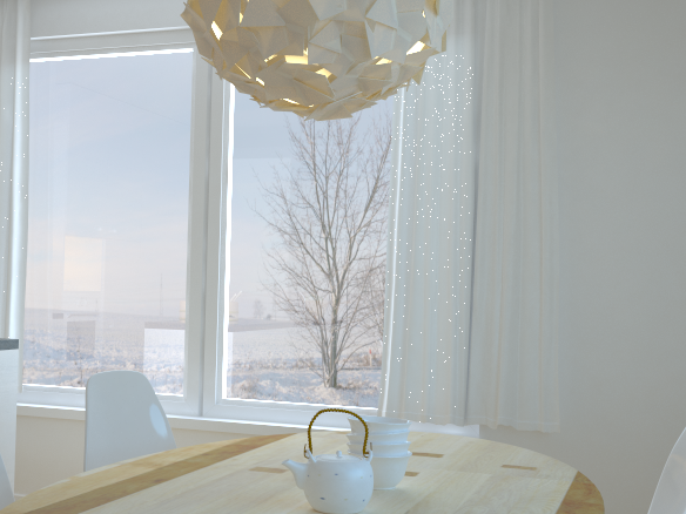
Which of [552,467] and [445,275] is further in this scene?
[445,275]

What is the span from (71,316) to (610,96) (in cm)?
284

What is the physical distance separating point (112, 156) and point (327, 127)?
116 centimetres

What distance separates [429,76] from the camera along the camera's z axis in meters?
4.64

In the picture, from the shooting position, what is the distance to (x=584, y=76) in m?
4.53

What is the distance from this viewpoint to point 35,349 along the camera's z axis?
17.6ft

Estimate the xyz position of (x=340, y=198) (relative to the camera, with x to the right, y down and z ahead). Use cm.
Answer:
(-2, -27, 491)

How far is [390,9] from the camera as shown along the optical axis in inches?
87.4

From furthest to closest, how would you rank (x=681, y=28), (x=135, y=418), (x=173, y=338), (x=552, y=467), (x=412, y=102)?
(x=173, y=338), (x=412, y=102), (x=681, y=28), (x=135, y=418), (x=552, y=467)

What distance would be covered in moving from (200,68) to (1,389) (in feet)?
6.36

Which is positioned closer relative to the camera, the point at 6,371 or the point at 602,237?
the point at 6,371

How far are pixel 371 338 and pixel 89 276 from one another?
153cm

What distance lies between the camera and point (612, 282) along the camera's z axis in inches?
176

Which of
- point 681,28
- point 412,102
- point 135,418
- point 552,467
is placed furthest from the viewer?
point 412,102

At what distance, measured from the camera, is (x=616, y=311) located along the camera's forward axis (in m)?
4.45

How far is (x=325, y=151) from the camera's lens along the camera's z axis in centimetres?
494

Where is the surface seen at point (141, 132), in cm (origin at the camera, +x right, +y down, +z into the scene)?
(-103, -64, 523)

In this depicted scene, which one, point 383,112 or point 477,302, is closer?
point 477,302

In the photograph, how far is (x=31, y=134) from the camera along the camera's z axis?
543cm

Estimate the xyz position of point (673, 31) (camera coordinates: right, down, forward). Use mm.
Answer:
(1357, -933, 4431)

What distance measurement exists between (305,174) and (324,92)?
2652mm

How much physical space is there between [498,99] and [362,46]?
7.91 ft

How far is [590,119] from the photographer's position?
4513 mm
